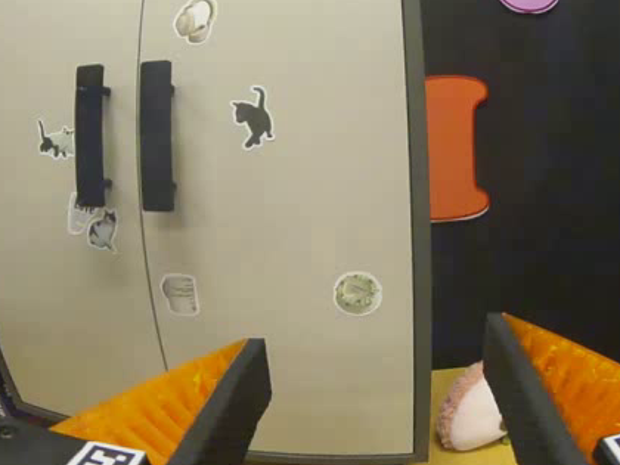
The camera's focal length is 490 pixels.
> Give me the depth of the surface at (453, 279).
0.988 metres
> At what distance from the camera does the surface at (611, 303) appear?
0.946 metres
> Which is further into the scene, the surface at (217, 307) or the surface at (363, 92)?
the surface at (217, 307)
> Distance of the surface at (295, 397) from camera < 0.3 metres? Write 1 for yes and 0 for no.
0
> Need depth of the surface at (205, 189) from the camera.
0.434 metres
